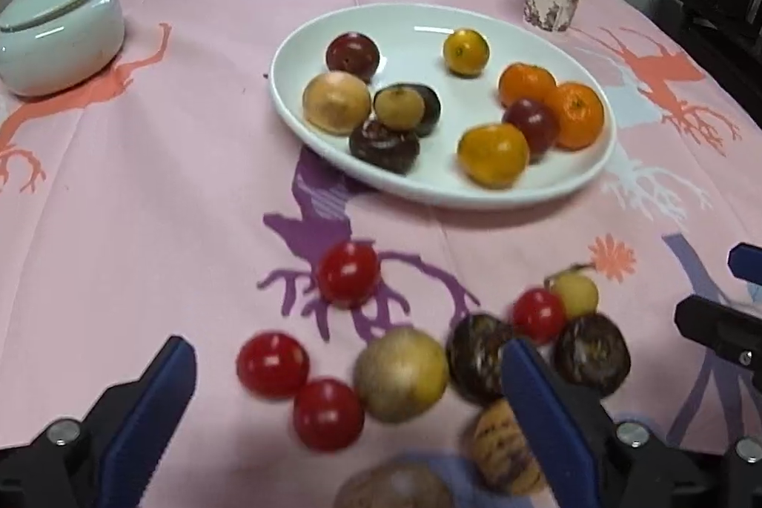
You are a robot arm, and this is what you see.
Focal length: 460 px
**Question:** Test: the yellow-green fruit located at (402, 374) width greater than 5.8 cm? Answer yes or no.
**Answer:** No

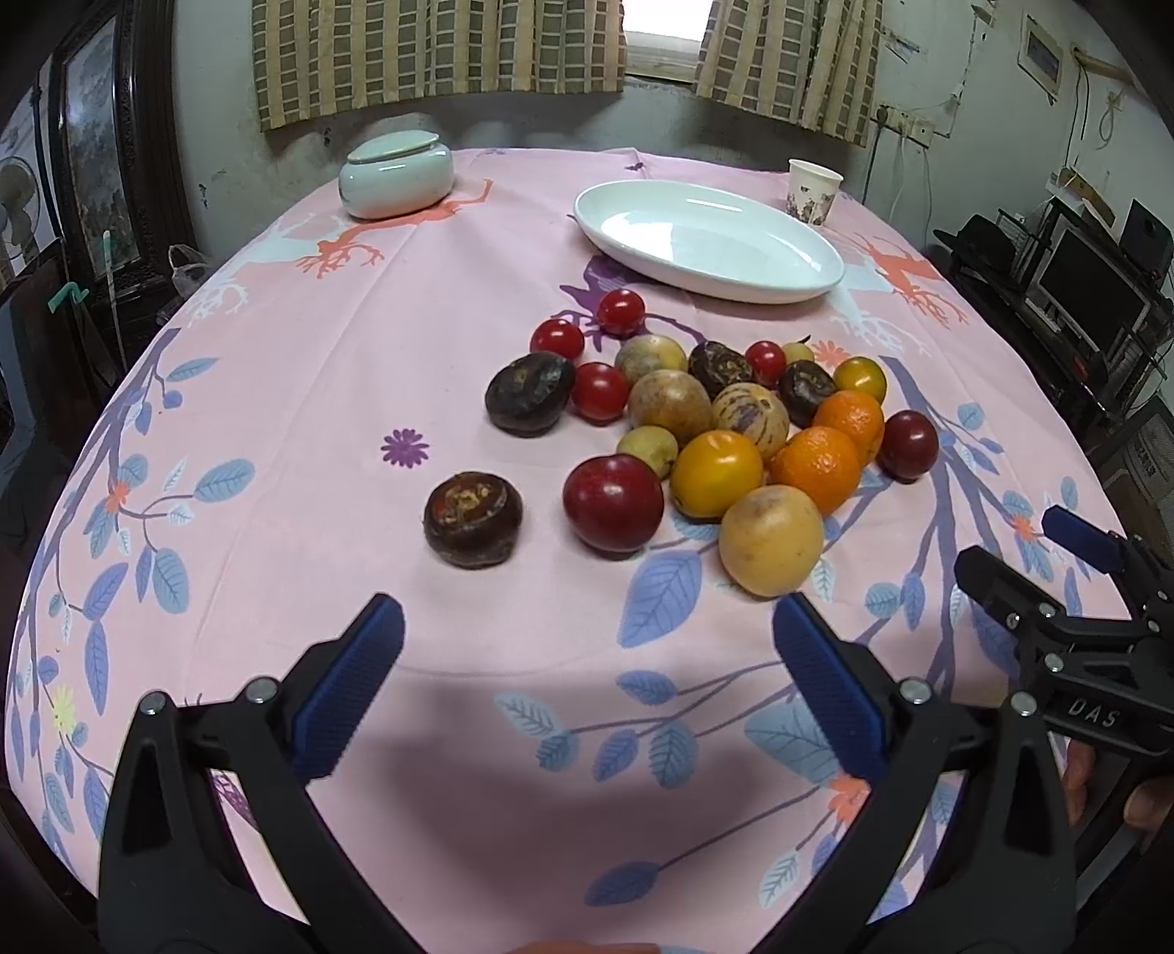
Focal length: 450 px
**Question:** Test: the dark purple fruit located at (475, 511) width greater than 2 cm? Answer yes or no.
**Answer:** Yes

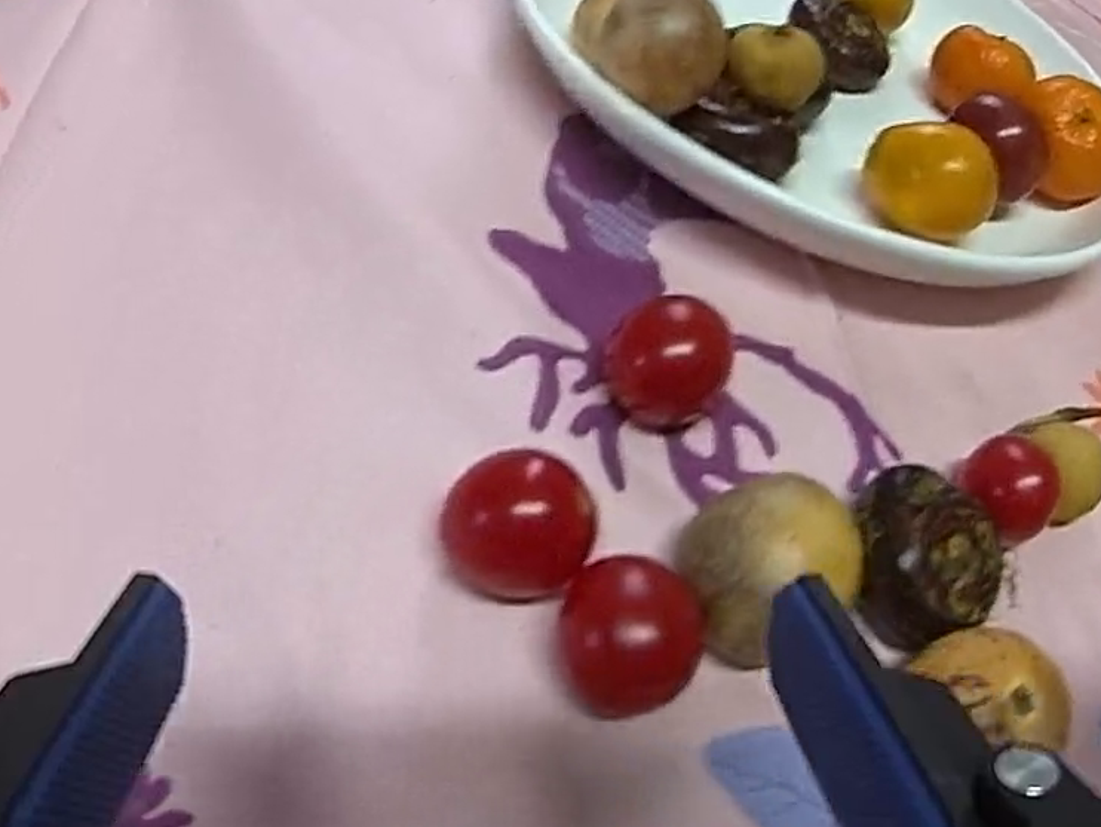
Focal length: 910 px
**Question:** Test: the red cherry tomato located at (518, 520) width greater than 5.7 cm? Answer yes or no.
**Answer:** No

